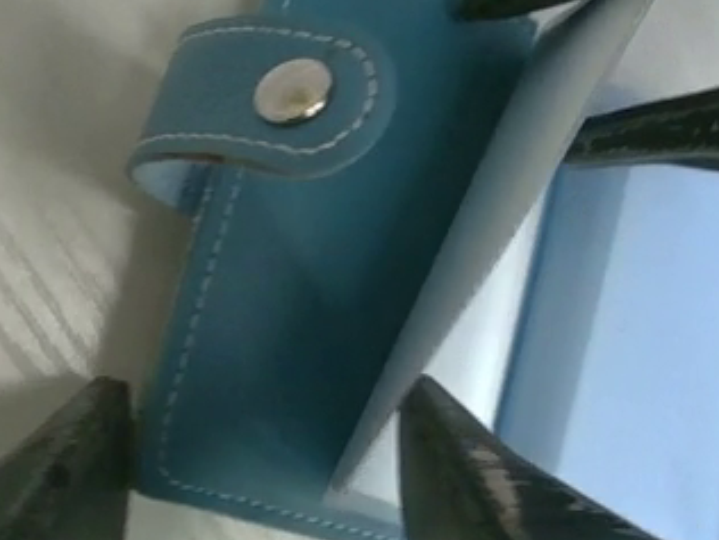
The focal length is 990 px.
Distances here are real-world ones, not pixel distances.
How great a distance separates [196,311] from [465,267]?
0.042 meters

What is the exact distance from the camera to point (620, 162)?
0.513 feet

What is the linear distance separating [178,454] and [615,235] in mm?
99

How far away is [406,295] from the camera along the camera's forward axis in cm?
16.8

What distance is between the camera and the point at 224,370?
0.476 feet

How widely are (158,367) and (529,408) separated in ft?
0.243

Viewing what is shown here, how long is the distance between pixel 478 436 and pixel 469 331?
6.1 cm

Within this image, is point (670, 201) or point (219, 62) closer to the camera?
point (219, 62)

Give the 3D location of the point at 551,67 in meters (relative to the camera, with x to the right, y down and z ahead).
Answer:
(0.031, -0.033, 0.163)

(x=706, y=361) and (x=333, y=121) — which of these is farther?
(x=706, y=361)

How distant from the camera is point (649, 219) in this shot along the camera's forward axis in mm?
202

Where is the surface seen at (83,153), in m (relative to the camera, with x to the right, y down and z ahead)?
(-0.043, -0.018, 0.148)

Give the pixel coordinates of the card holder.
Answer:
(296, 299)

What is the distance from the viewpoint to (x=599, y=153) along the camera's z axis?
0.515 feet

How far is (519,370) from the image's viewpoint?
0.184 metres

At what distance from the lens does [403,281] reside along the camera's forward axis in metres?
0.168

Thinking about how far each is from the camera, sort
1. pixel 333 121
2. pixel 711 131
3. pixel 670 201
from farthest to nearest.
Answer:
1. pixel 670 201
2. pixel 711 131
3. pixel 333 121

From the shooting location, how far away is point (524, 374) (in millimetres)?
184
